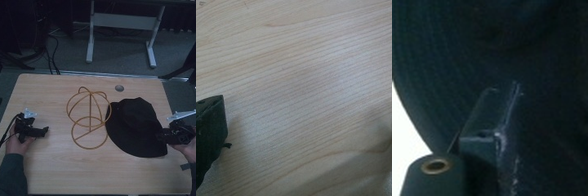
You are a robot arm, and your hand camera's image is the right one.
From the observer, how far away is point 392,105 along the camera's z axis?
0.24m

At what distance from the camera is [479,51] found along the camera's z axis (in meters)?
0.22

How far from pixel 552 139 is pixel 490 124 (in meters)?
0.12

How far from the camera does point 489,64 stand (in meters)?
0.21

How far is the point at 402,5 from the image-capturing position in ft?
0.82

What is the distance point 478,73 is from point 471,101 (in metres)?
0.02

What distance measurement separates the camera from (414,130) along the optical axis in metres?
0.23

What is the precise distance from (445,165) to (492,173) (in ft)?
0.04

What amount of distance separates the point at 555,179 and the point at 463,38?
0.348 feet

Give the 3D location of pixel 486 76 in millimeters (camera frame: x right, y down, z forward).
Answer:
(-2, -13, 216)

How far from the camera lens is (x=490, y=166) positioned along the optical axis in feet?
0.25

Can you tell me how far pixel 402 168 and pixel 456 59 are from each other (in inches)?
3.01

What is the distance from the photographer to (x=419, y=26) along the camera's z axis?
0.792 feet

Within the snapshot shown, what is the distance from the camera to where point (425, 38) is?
238 mm

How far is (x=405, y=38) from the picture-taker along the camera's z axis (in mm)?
242

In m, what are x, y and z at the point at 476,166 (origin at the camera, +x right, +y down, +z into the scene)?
(-0.003, 0.015, 0.077)

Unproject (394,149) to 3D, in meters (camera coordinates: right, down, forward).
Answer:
(-0.059, 0.033, 0.230)
